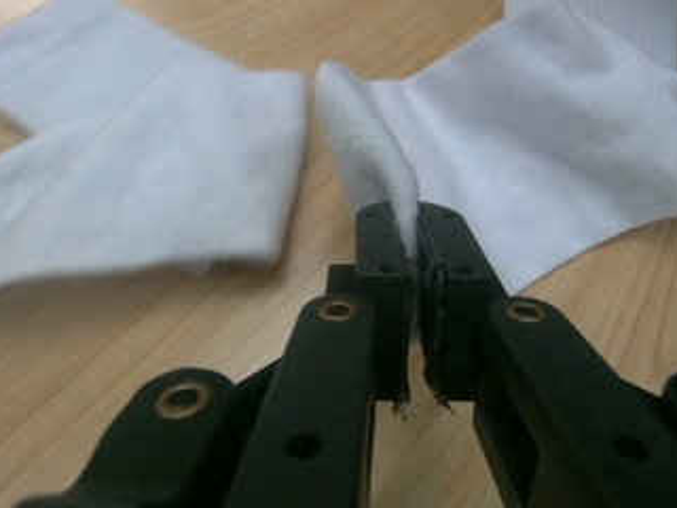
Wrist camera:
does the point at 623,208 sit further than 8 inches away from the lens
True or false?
false
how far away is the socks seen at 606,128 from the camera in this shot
about 5.8 inches
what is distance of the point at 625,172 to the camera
about 5.8 inches
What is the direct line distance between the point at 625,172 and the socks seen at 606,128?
about 0.6 inches
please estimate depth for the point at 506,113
about 6.4 inches
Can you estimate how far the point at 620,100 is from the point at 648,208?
about 1.5 inches
